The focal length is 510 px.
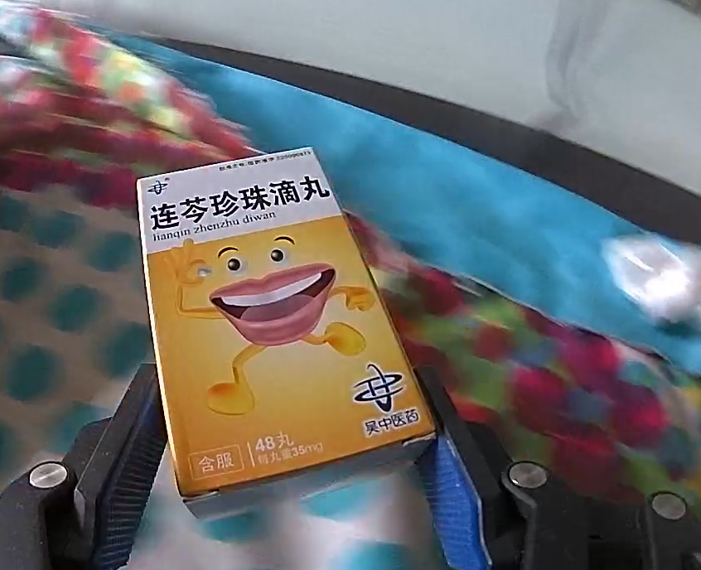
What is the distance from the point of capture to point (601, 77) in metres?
0.268

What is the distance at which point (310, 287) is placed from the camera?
0.360 feet

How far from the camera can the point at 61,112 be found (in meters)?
0.278

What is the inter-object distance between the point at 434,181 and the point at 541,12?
12.5 centimetres

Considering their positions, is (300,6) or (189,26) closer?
(300,6)

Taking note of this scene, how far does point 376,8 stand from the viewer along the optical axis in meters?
0.292

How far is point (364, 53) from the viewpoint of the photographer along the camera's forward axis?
1.040 ft

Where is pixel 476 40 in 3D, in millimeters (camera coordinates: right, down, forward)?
(82, -149, 284)

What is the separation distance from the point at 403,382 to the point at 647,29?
271 millimetres

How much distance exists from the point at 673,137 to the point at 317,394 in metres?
0.301

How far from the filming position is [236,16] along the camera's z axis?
1.074 feet

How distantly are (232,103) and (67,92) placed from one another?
0.399 feet

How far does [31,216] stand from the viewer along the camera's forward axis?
22.4cm

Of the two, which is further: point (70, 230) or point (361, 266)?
point (70, 230)

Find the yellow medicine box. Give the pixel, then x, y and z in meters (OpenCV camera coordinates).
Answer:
[279,339], at (-0.014, 0.011, 0.102)

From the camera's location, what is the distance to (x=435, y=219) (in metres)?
0.250

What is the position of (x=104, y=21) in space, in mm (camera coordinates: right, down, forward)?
(-212, -231, 366)

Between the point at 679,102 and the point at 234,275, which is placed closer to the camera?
the point at 234,275
